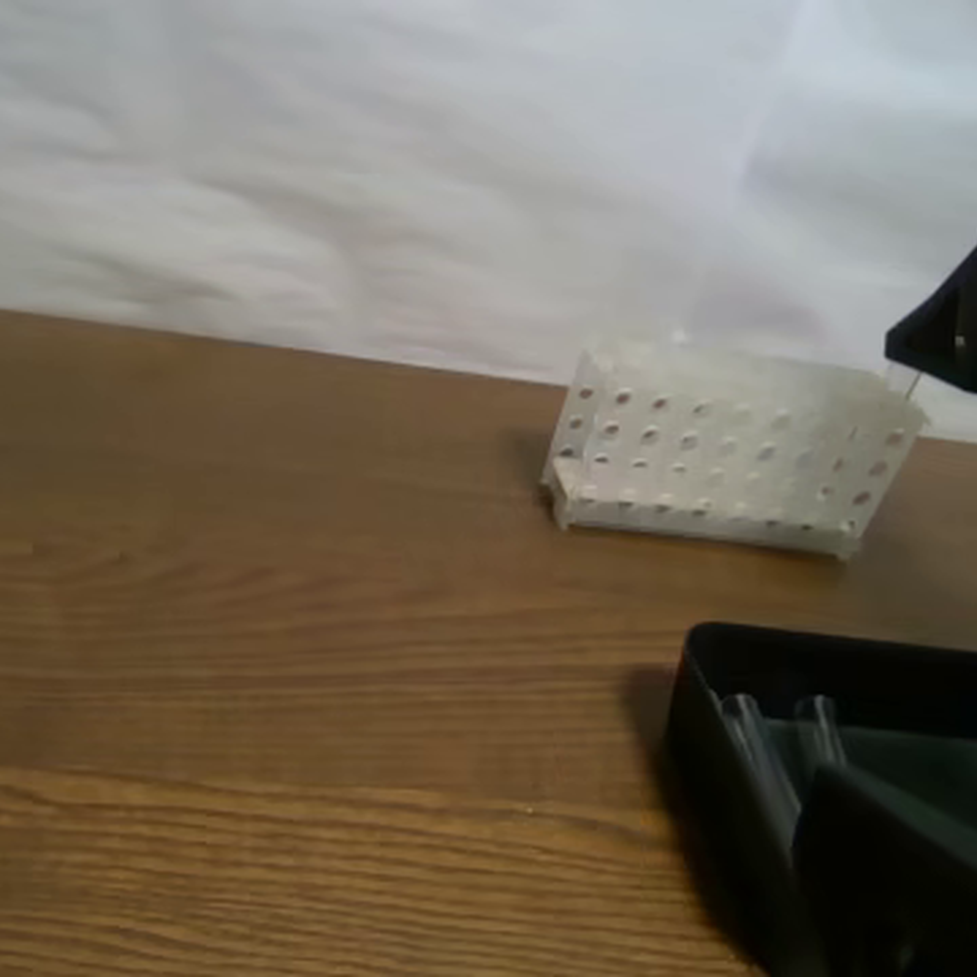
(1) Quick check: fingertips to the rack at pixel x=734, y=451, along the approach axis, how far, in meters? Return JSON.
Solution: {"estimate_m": 0.360}
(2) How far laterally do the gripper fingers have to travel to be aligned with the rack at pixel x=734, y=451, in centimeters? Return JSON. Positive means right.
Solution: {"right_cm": 18.7}
